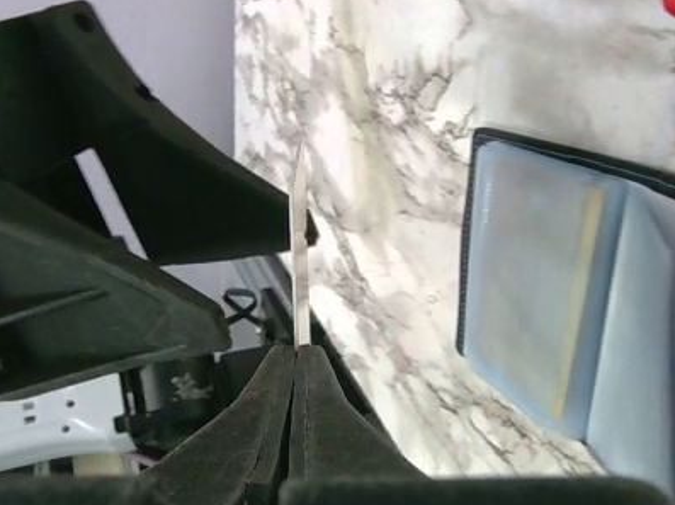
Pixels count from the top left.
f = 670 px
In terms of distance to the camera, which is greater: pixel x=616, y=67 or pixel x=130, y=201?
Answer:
pixel x=130, y=201
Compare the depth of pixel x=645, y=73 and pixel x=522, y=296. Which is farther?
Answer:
pixel x=522, y=296
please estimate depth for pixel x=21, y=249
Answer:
18.1 cm
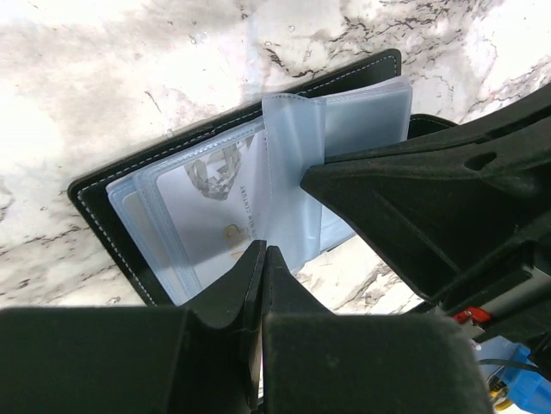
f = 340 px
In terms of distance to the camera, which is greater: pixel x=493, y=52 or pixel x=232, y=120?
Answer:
pixel x=493, y=52
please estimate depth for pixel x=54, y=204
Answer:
12.1 cm
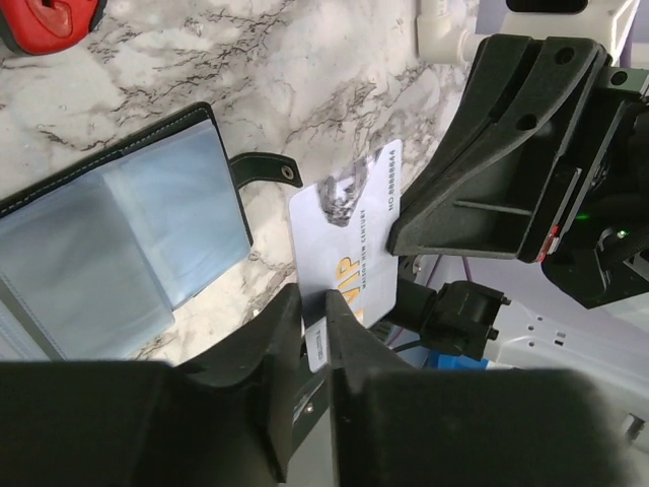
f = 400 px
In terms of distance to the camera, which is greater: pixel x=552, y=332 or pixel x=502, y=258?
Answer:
pixel x=552, y=332
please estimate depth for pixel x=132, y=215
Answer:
19.7 cm
